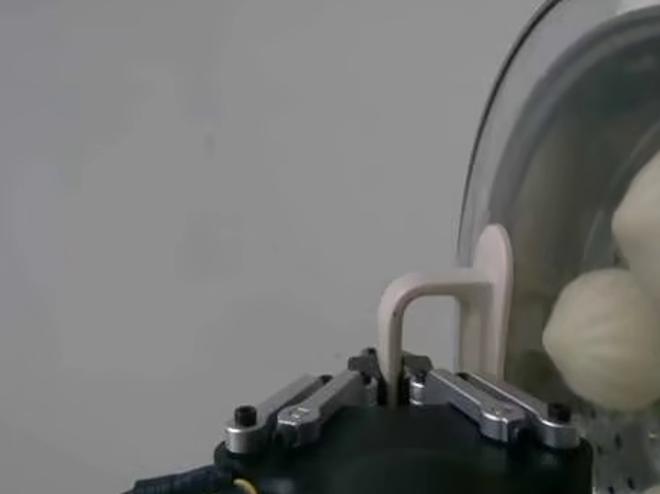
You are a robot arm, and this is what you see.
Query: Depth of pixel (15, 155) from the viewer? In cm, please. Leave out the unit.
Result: 51.2
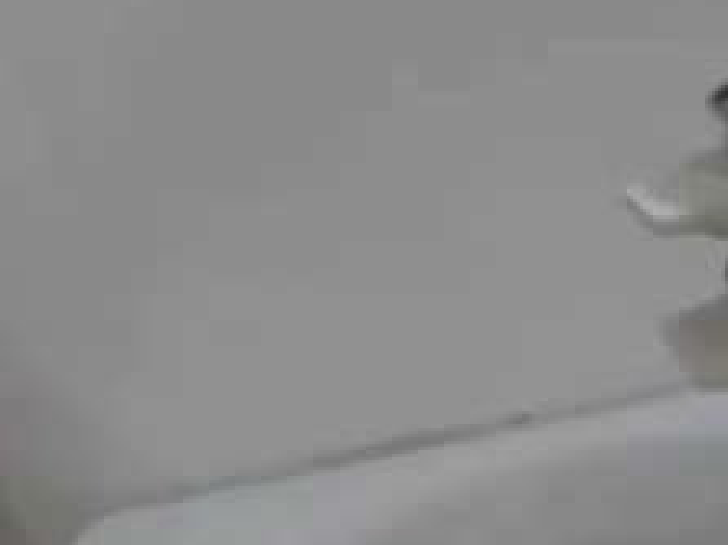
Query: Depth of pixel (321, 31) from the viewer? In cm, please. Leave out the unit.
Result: 73.5
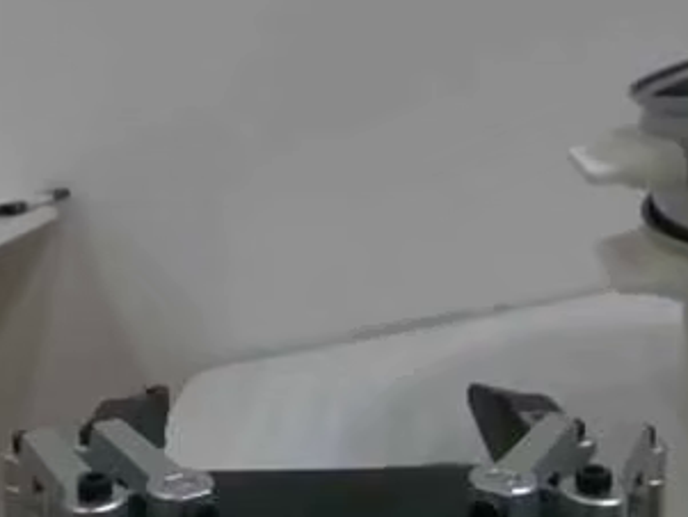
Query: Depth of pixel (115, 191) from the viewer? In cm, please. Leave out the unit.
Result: 76.3
